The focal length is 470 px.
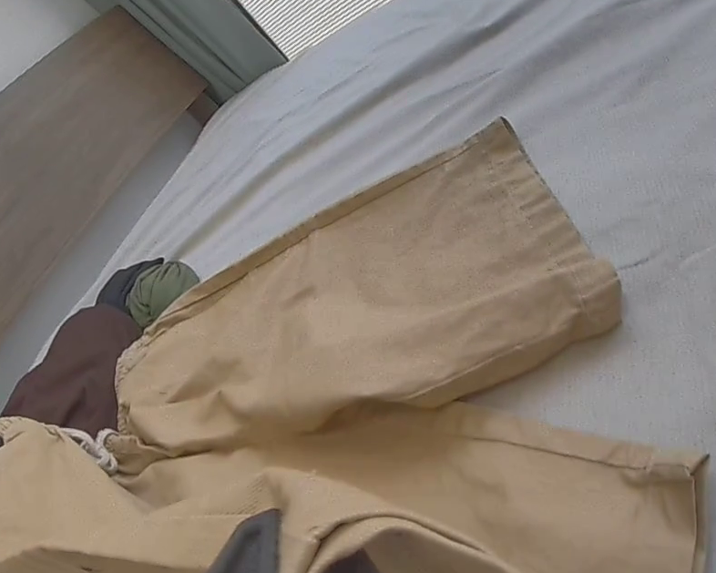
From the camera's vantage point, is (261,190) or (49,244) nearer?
(261,190)

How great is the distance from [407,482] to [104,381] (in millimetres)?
406

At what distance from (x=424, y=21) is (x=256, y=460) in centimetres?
72.8

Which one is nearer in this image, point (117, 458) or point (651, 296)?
point (651, 296)

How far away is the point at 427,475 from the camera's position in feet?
0.772

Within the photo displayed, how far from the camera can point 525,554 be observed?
178 mm

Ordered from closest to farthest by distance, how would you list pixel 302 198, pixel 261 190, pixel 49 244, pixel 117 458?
pixel 117 458
pixel 302 198
pixel 261 190
pixel 49 244

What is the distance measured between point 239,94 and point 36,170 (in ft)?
2.148

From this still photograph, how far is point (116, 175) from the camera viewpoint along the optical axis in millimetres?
1113

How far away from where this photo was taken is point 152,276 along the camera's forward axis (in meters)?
0.586

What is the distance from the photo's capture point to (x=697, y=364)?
18.6cm

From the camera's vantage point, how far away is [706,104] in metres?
0.263

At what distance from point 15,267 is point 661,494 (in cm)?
113.6

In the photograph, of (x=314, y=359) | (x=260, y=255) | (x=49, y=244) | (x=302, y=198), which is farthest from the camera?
(x=49, y=244)

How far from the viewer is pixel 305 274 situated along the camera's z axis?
0.418m

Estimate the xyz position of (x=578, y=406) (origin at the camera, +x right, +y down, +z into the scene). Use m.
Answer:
(0.103, 0.056, 0.211)

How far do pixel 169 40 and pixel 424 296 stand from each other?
4.419 feet

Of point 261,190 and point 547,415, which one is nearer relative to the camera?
point 547,415

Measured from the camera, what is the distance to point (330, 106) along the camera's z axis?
0.729 metres

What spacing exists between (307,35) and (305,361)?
1.267 meters

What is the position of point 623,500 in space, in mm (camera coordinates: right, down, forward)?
(108, 85, 172)

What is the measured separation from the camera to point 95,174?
3.513ft

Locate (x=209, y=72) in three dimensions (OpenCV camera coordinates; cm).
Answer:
(-45.1, -66.7, 133.9)
